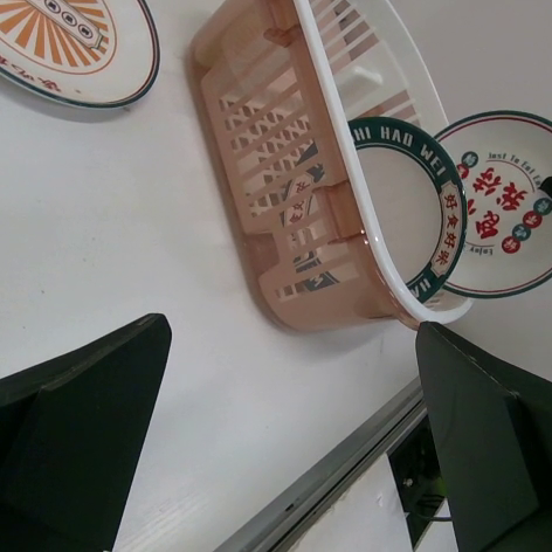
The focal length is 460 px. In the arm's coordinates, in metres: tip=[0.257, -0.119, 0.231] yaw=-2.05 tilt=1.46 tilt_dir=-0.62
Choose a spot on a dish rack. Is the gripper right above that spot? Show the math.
Dish rack: at (289, 63)
Where the gripper would land: (15, 415)
Gap right in the image ≈ 0.077 m
Gap up in the image ≈ 0.284 m
Image right, in the arm's axes = (cos(yaw), sin(yaw)) = (cos(-2.05), sin(-2.05)) = (-0.461, -0.887)
Image up, in the arm's axes = (-sin(yaw), cos(yaw)) = (0.887, -0.461)
Move = gap right · image right + gap up · image up = 0.077 · (-0.461, -0.887) + 0.284 · (0.887, -0.461) = (0.216, -0.199) m
Target = tip + move = (0.257, -0.119) + (0.216, -0.199) = (0.473, -0.318) m
Length of the move = √(0.216² + (-0.199)²) = 0.294 m
Lined up (within 0.02 m)? 0.294 ≥ 0.02, so no
